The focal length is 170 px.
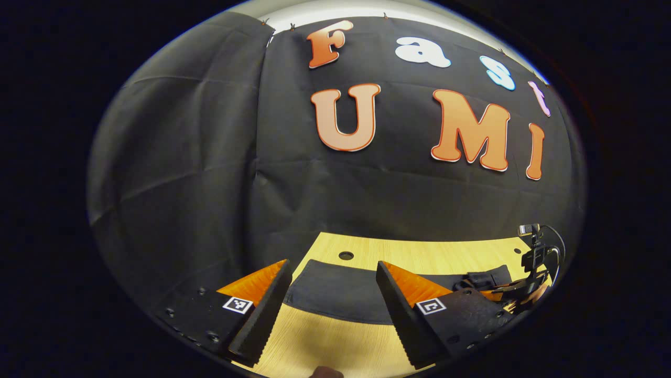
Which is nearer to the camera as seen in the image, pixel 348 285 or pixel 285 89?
pixel 348 285

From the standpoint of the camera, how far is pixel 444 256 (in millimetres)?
493

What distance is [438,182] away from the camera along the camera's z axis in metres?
0.523

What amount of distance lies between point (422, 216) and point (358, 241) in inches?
11.05

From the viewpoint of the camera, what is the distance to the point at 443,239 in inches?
22.60

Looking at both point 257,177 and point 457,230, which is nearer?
point 457,230

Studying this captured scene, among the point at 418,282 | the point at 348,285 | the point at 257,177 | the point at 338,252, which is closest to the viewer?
the point at 418,282

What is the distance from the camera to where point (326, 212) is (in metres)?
0.755

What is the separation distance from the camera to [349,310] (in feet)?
1.058

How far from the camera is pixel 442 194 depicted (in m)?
0.525

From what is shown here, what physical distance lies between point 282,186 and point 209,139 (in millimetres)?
445

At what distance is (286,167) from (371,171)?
15.99 inches

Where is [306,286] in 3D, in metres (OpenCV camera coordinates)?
(-0.083, 0.311, 0.412)

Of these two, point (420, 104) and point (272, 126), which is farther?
point (272, 126)

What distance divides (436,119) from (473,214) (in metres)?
0.431

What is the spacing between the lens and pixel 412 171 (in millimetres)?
560

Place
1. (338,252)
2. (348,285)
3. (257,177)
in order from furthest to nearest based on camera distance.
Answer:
(257,177), (338,252), (348,285)

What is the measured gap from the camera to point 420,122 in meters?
0.505

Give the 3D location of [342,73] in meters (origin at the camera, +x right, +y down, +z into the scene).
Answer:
(0.031, -0.592, 0.568)

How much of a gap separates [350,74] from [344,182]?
54.9 cm

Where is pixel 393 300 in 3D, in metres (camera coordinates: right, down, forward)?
(0.041, 0.086, 0.090)

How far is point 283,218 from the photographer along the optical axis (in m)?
0.839

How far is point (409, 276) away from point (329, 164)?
63.3 cm
